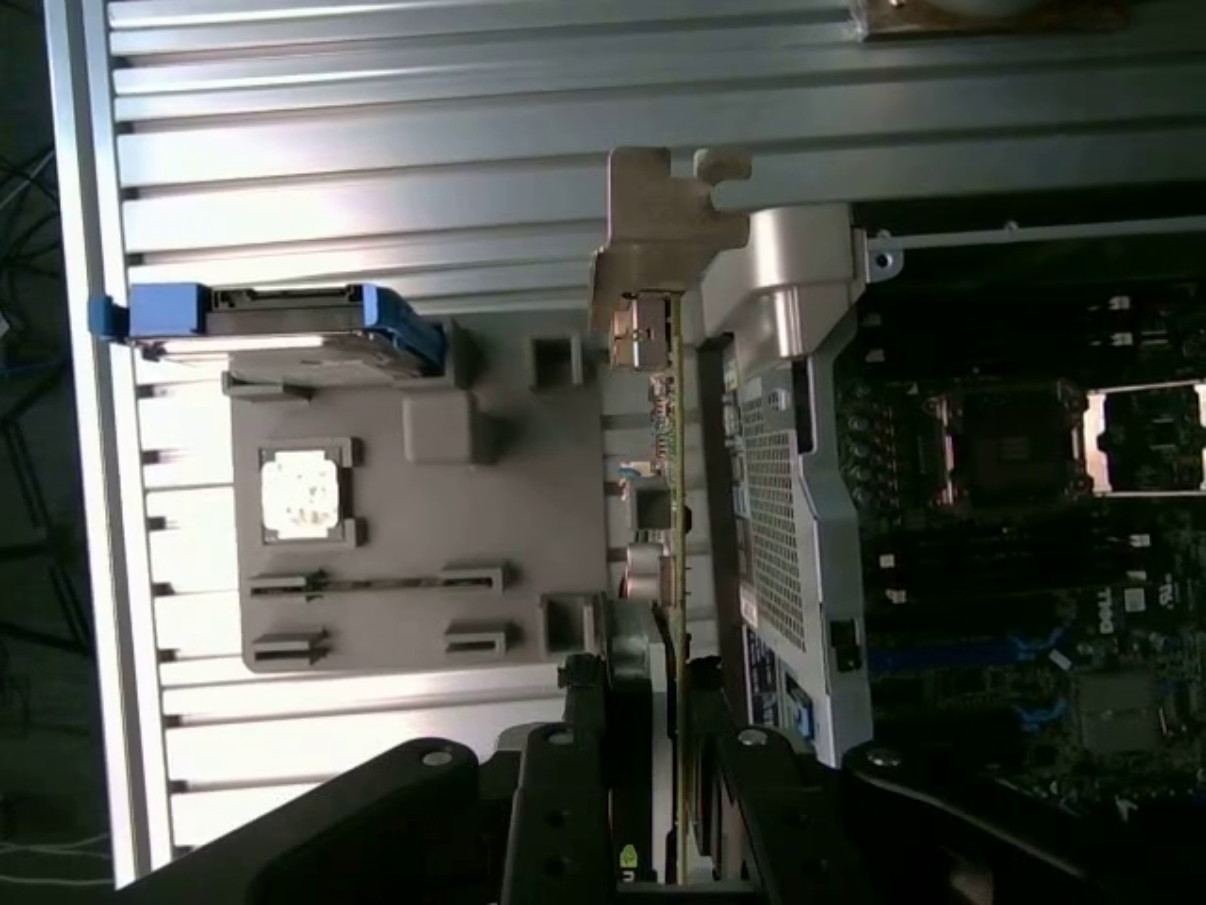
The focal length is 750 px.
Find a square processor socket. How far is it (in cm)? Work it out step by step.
Position in the image: (1010, 438)
Opposite edges: (942, 452), (1079, 441)
Size in pixels = √((1079 - 942)² + (452 - 441)²) = 137 px
Physical size ≈ 8.1 cm
Distance from the camera = focal length · physical size / size in pixels = 750 · 8.1 / 137 = 44.3 cm
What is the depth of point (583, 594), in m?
0.439
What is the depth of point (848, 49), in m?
0.451
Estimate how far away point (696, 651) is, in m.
0.446
